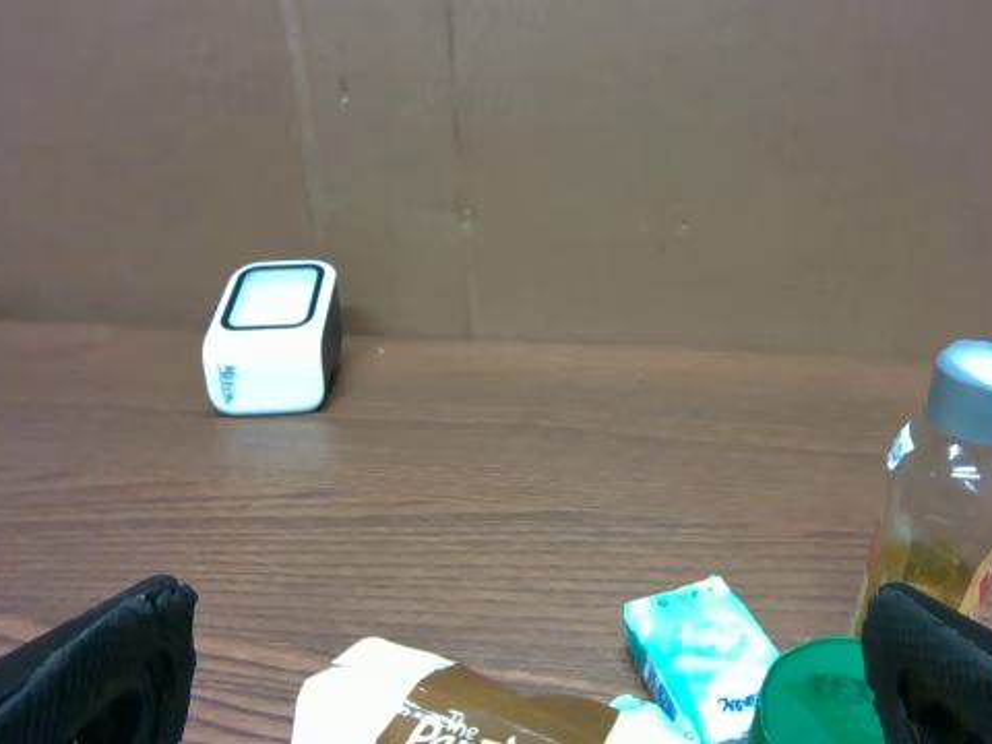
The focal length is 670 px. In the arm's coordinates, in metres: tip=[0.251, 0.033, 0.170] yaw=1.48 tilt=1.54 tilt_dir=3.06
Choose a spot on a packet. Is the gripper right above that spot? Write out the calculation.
Packet: pixel (391, 695)
Going straight down, the gripper lands: below the picture
Gap right in the picture ≈ -0.058 m
Gap up in the picture ≈ 0.092 m
Picture right, in the arm's axes = (cos(yaw), sin(yaw)) = (cos(1.48), sin(1.48)) = (0.091, 0.996)
Picture up, in the arm's axes = (-sin(yaw), cos(yaw)) = (-0.996, 0.091)
Move = gap right × picture right + gap up × picture up = -0.058 × (0.091, 0.996) + 0.092 × (-0.996, 0.091) = (-0.097, -0.049) m
New position = tip + move = (0.251, 0.033) + (-0.097, -0.049) = (0.154, -0.016) m
Length of the move = √((-0.097)² + (-0.049)²) = 0.109 m
Lined up (within 0.02 m)? 0.109 ≥ 0.02, so no
